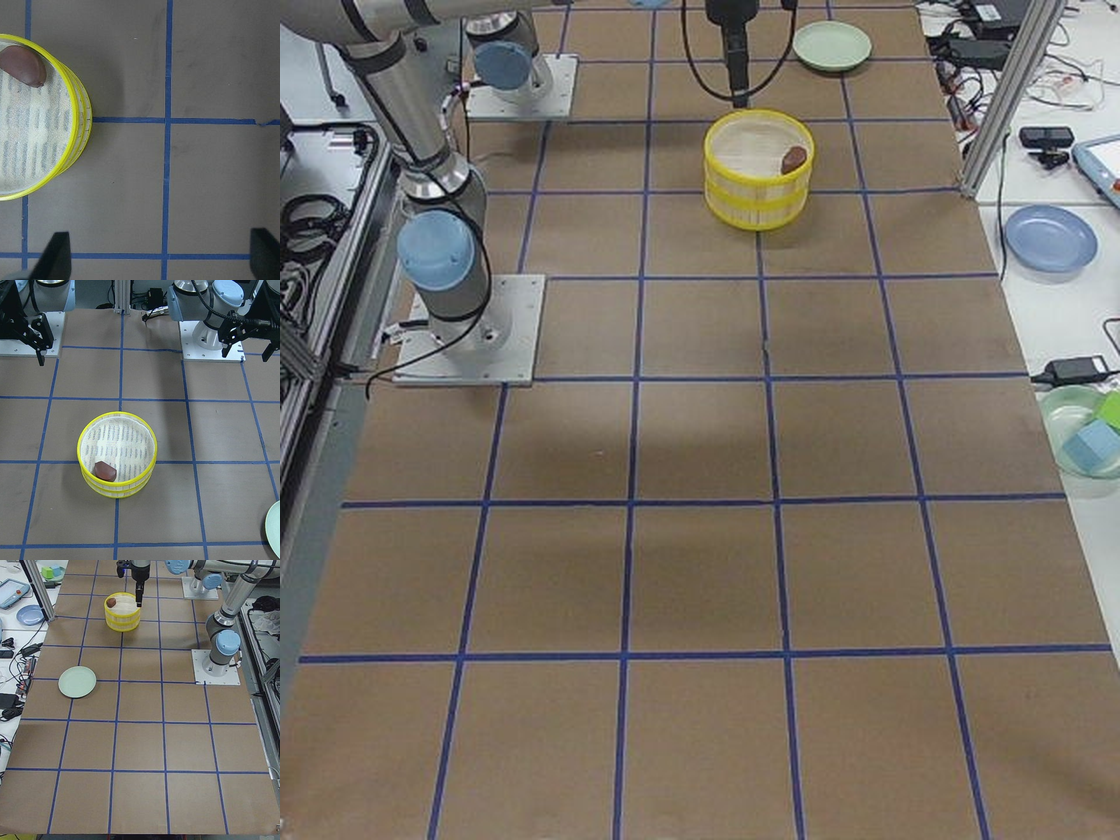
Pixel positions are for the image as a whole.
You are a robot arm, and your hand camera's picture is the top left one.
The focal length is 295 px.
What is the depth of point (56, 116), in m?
0.43
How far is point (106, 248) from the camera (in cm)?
51.5
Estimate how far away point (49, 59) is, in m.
0.38
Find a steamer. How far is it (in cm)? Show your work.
Location: (81, 123)
Opposite edges: (11, 35), (11, 199)
Apparent size = 199 - 35 = 164 px
Real size ≈ 22.0 cm
Depth = focal length · real size / apparent size = 295 · 22.0 / 164 = 39.6 cm
